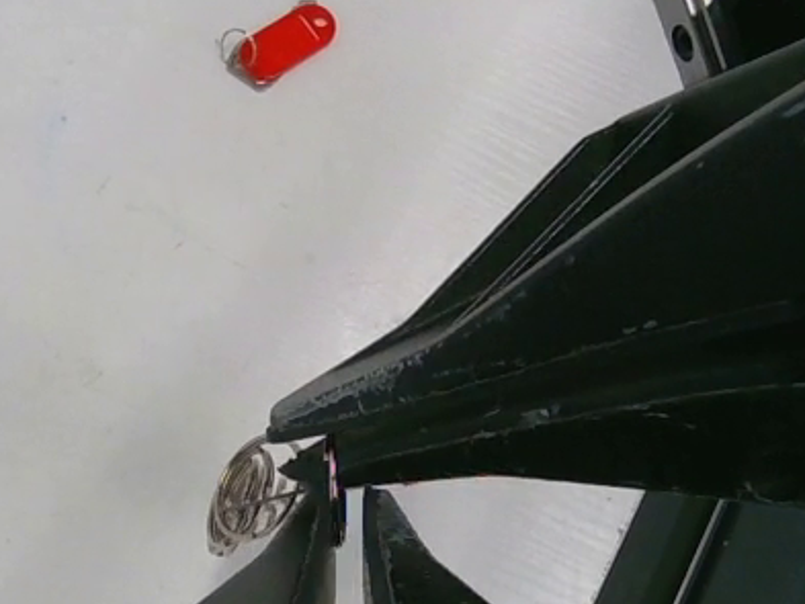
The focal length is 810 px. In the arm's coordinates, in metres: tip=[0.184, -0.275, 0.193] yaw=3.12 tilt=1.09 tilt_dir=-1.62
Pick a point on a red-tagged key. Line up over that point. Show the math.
Red-tagged key: at (291, 39)
Where the gripper would land: (333, 542)
Gap right in the picture: about -0.020 m
Gap up in the picture: about 0.221 m
Picture right, in the arm's axes = (cos(yaw), sin(yaw)) = (cos(3.12), sin(3.12)) = (-1.000, 0.022)
Picture up, in the arm's axes = (-sin(yaw), cos(yaw)) = (-0.022, -1.000)
Move = gap right * picture right + gap up * picture up = -0.020 * (-1.000, 0.022) + 0.221 * (-0.022, -1.000) = (0.015, -0.221) m
Goal = tip + move = (0.184, -0.275) + (0.015, -0.221) = (0.199, -0.496) m
Length of the move = sqrt(0.015^2 + (-0.221)^2) = 0.222 m
Lined up before the move (within 0.02 m)? 0.222 >= 0.02, so no
